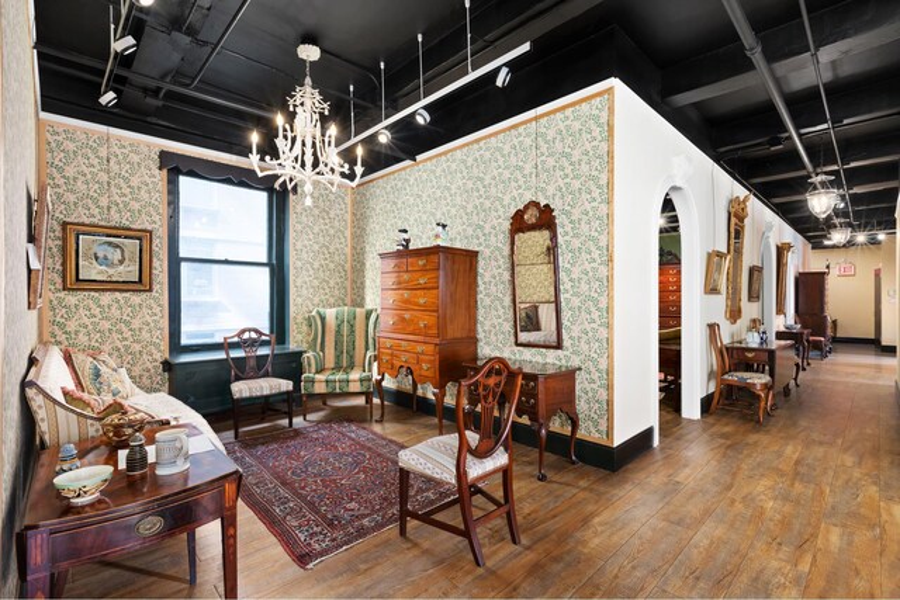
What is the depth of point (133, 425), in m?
2.088
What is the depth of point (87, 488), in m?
1.511
